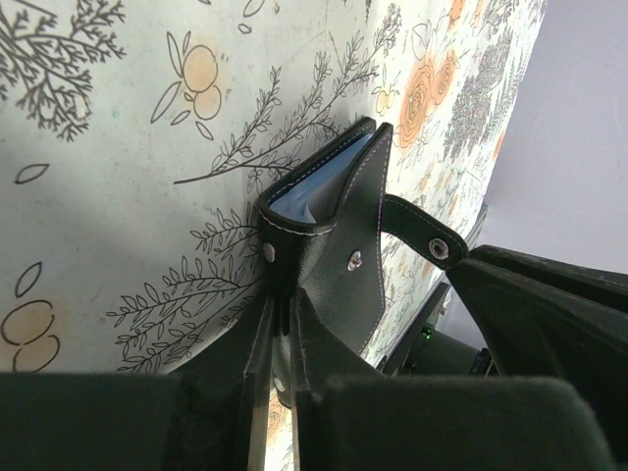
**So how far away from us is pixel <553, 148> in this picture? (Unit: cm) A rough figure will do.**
About 58 centimetres from the camera.

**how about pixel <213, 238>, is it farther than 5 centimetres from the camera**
yes

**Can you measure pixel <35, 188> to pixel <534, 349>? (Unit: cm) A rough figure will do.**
Roughly 16 centimetres.

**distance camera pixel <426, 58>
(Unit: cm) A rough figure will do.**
Looks like 21 centimetres.

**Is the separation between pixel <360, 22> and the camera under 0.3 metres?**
yes

